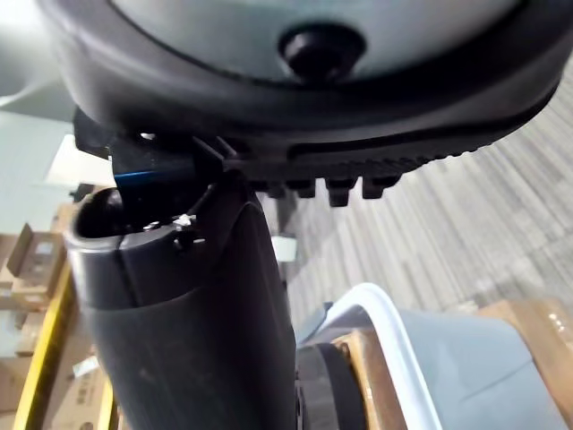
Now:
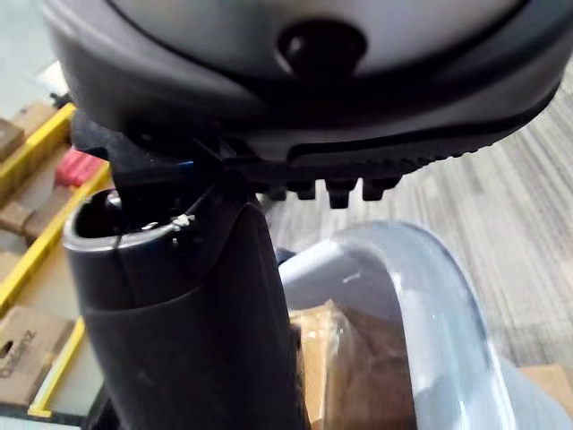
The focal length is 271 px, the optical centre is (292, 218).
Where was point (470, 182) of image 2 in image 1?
hidden
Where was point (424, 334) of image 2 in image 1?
[363, 304]
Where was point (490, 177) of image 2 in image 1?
hidden
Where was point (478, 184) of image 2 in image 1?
hidden
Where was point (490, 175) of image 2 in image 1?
hidden
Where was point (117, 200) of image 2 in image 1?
on the gripper
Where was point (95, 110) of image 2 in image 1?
on the gripper
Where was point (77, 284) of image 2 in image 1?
on the gripper
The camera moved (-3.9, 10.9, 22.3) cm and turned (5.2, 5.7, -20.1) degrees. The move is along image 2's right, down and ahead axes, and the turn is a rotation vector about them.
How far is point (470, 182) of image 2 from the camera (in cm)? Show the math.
Match in image 1: hidden, so can't triangulate
Estimated depth ~ 70.5 cm
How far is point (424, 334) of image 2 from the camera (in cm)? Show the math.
Match in image 1: (363, 304)
Lens distortion: small
Corrected for the turn = (363, 304) rotated by (-5.2, -5.7, 20.1) degrees = (299, 345)
Shift in x = 299 - 424 = -125 px
Pixels from centre = 299 - 292 = 7 px
Depth = (focal length * move right - pixels from centre * move ahead) / shift = (271 * (-3.9) - 7 * 22.3) / (-125) = (-1056.9 - 156.1) / (-125) = -1213 / (-125) = 9.7 cm
